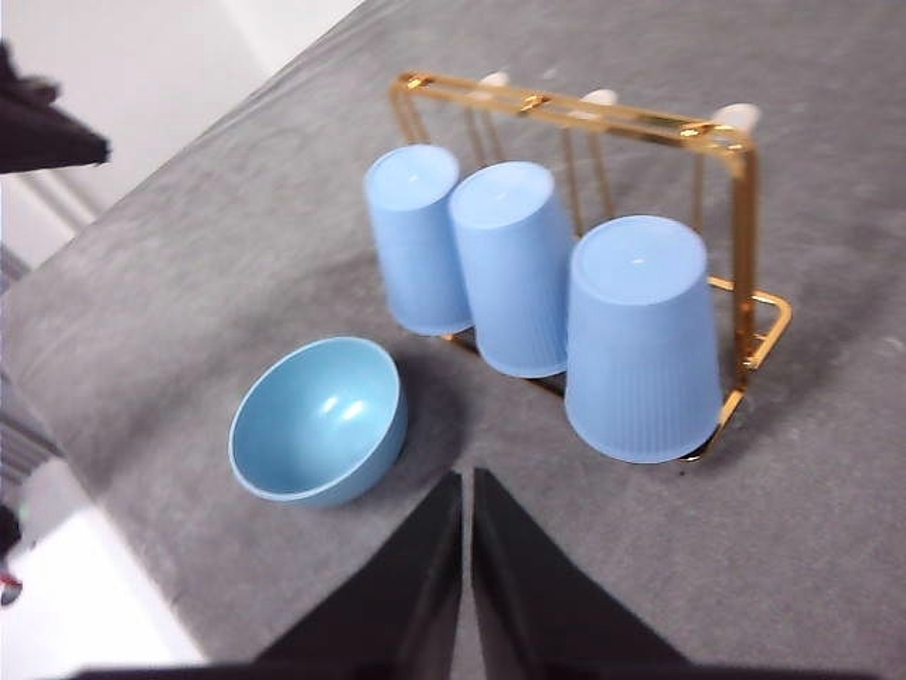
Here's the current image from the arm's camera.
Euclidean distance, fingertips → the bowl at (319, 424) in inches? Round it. Looks like 14 in.
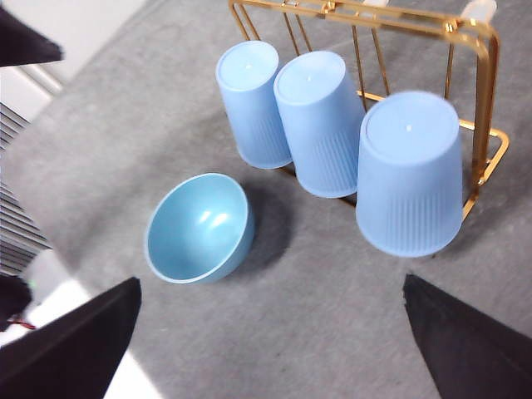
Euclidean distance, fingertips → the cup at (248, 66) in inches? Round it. Looks like 10 in.
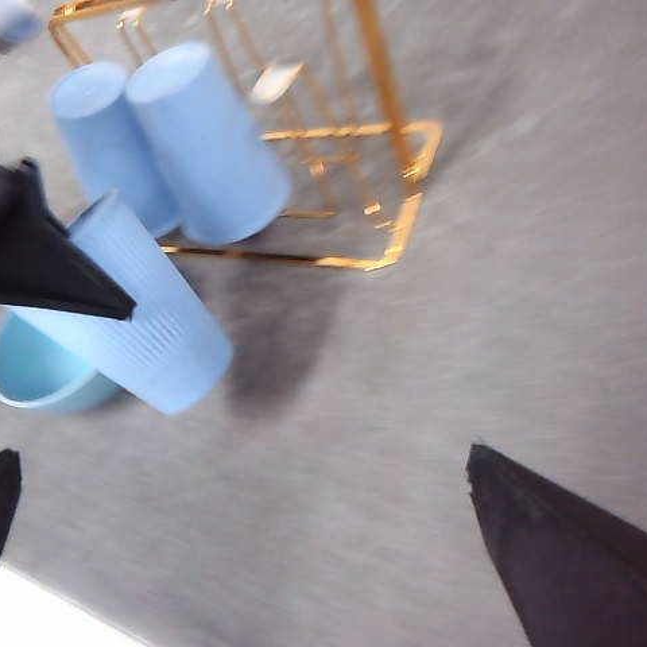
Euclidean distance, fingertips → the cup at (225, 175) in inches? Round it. Looks like 11 in.
